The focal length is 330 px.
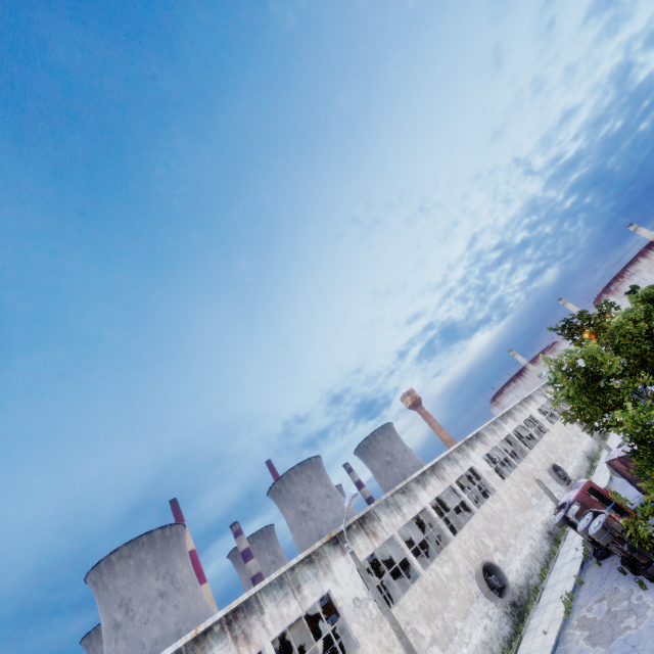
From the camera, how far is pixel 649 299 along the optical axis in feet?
146

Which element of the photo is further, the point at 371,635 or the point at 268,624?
the point at 371,635

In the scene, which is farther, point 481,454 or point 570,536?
point 481,454

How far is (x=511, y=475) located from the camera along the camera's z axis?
3067 cm

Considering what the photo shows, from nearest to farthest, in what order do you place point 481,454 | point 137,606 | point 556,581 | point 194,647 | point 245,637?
point 194,647 → point 245,637 → point 556,581 → point 481,454 → point 137,606

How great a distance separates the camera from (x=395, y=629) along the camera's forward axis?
13047 millimetres

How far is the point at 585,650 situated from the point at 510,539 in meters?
10.9

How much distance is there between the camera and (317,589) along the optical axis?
17000mm

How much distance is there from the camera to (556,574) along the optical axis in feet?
73.0

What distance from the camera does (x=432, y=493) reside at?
25141mm

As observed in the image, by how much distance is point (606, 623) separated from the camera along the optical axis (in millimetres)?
14820

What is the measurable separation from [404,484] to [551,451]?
23.6m

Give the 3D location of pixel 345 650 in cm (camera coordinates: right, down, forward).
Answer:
(175, 3001, 3034)

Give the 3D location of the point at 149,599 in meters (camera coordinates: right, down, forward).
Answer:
(-41.75, 64.13, 77.00)

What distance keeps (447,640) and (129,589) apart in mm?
92561

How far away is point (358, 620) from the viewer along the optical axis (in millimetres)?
16656

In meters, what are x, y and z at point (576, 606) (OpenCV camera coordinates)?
(13.41, 15.00, 17.55)

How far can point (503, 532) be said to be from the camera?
2498cm

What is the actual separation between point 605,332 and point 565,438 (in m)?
41.8

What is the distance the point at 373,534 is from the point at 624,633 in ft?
38.5

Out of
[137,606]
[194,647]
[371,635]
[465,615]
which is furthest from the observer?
[137,606]

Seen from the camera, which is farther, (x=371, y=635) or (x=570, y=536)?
(x=570, y=536)

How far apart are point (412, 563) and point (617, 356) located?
1840 cm
